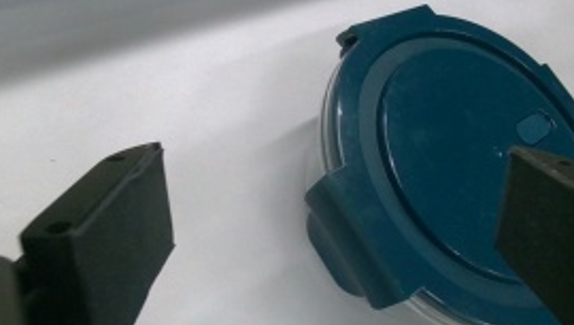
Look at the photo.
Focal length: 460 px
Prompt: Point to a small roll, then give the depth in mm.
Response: Not in the image

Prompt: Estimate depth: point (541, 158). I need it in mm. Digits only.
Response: 96

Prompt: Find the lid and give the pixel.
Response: (464, 196)

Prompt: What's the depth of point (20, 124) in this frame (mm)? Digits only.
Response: 200

